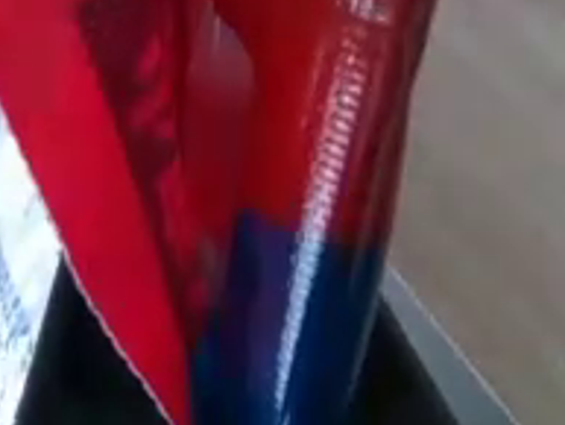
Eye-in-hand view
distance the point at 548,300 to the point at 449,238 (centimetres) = 5.5
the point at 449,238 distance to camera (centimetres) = 46.0
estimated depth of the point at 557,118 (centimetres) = 45.6
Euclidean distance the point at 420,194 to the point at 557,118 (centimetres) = 7.0
